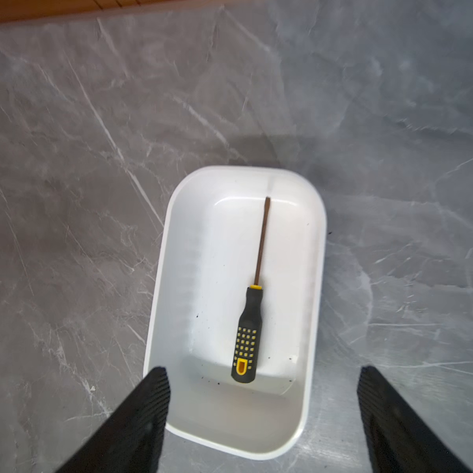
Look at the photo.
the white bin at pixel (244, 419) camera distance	10.1 in
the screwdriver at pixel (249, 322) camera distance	11.3 in
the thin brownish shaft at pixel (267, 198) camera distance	12.5 in
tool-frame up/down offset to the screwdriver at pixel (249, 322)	down by 4.7 in
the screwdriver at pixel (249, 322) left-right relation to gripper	left
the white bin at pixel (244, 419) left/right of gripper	left
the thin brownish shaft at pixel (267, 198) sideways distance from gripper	left by 0.3 in
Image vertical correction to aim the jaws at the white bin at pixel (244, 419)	down
